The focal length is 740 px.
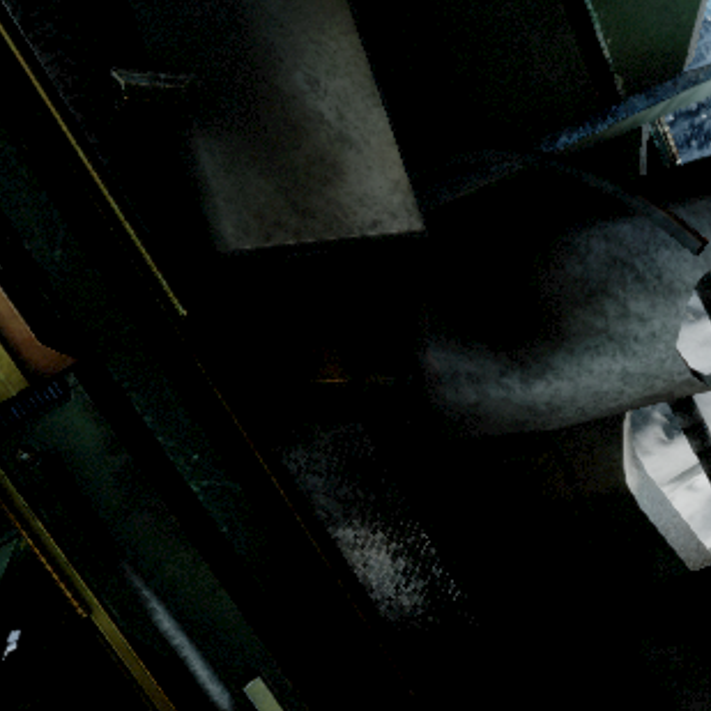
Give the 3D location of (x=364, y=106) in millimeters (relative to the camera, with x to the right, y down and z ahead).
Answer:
(19, -312, 918)

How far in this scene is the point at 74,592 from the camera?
119cm

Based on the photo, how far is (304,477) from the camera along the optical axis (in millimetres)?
1345

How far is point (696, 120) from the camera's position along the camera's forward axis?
14.5 metres

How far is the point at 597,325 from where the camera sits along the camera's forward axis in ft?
3.19

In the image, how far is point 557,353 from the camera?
99 cm

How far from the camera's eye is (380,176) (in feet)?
3.12

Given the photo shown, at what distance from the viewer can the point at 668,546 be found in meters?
1.27

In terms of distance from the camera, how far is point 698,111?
14576 millimetres

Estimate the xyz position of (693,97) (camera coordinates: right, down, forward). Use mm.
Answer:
(372, -284, 738)

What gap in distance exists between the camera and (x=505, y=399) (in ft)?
3.41
